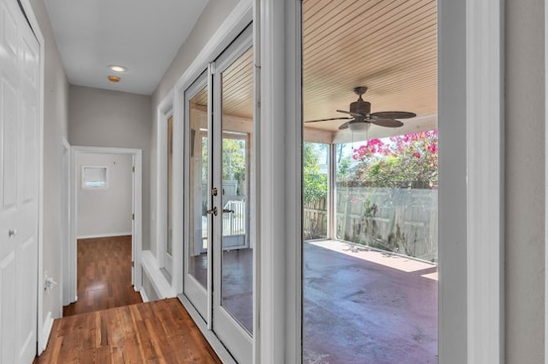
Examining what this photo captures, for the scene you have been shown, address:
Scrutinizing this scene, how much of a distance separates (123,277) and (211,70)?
4.29m

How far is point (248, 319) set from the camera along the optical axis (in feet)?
5.93

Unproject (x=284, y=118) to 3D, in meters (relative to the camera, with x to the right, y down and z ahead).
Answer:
(0.05, -0.29, 1.42)

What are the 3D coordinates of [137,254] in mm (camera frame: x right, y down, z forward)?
(-2072, 1104, 4596)

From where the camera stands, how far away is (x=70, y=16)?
2.42 metres

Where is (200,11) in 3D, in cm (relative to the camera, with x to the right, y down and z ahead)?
(-56, -130, 234)

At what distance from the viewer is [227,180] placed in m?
2.12

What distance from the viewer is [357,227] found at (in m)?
1.11

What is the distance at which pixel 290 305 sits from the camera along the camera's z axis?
1.38 metres

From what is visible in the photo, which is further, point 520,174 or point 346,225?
point 346,225

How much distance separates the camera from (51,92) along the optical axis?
2.49 meters

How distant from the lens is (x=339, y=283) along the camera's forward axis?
47.8 inches

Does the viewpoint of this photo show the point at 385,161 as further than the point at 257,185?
No

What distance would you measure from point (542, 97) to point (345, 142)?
650 mm

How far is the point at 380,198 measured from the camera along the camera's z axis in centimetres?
101

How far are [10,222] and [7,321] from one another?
465 millimetres

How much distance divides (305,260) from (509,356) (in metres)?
0.82

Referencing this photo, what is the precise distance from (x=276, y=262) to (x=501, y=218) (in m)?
0.95

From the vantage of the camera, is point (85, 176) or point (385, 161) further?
point (85, 176)

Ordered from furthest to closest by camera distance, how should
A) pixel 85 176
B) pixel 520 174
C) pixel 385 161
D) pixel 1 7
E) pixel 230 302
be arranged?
1. pixel 85 176
2. pixel 230 302
3. pixel 1 7
4. pixel 385 161
5. pixel 520 174

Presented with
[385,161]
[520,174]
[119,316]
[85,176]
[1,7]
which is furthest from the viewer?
[85,176]

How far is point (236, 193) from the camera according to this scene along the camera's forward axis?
6.79ft

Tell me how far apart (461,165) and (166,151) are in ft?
11.6
